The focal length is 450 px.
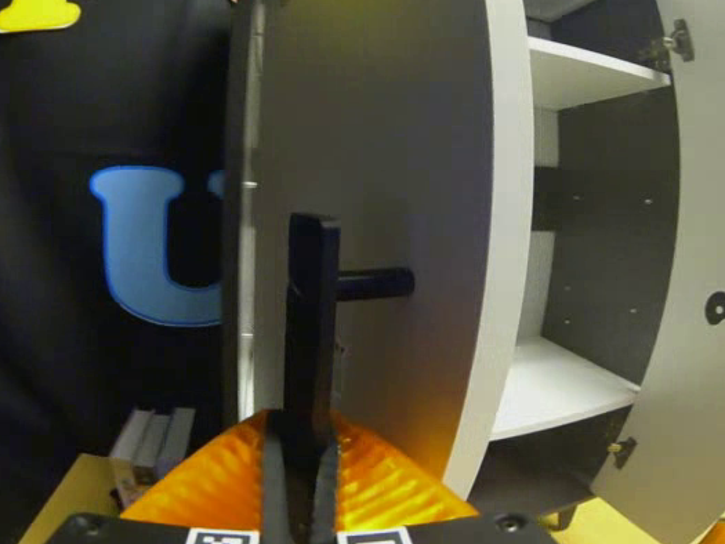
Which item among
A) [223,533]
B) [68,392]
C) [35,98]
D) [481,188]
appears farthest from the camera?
[68,392]

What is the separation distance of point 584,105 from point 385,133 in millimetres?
507

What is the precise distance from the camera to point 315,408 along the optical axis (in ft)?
0.40

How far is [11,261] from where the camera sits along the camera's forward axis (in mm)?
528

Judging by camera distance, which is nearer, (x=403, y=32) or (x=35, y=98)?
(x=403, y=32)

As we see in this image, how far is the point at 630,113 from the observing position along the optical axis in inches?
16.82

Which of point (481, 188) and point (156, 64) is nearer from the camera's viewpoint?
point (481, 188)

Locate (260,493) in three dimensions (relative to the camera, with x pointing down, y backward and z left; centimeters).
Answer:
(6.4, -9.6, 2.2)

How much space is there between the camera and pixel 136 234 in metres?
0.58

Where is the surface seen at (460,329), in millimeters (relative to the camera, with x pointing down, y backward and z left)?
(19, -127, -29)

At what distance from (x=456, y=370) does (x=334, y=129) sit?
130 mm

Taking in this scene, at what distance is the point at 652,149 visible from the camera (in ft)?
1.32

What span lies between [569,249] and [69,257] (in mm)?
730

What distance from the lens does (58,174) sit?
1.730 feet

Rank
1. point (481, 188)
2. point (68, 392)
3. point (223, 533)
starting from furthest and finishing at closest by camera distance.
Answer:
1. point (68, 392)
2. point (481, 188)
3. point (223, 533)

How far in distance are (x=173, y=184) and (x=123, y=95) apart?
0.17 metres

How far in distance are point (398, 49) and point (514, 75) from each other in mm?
53

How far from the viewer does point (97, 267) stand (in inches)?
22.62

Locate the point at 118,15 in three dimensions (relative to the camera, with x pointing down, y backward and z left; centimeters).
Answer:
(-44.4, -49.6, 37.0)

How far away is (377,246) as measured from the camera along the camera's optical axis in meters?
0.17

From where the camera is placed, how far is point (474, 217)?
0.391ft

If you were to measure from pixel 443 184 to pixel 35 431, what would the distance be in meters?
0.84

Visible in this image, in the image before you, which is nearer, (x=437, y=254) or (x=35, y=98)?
(x=437, y=254)
